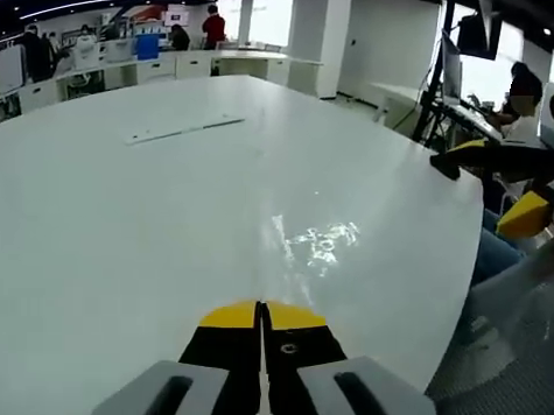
1. Camera distance of the point at [360, 0]? A rough figure will do. Spell it out.
three hundred forty centimetres
2. Not the pixel distance, the real one: how far is the point at [432, 169] from the point at [360, 0]? A rough figure will do. Spell it out.
five hundred one centimetres
3. Could you work out the distance between the point at [279, 79] and the point at [398, 333]? A rough figure will do. Spell it out.
three hundred twenty-six centimetres
4. Say which is nearer to the lens: the point at [394, 28] or the point at [398, 333].
the point at [398, 333]
5. What depth does the camera see the point at [279, 79] at? A rough figure will do. Spell it out.
two hundred ninety-four centimetres
6. Going by depth from the camera, is the point at [432, 169] the nearer one relative to the point at [398, 110]? (Y/N)
Y
7. Camera distance of the point at [223, 55]? A rough figure will do. Spell it out.
two hundred forty-six centimetres
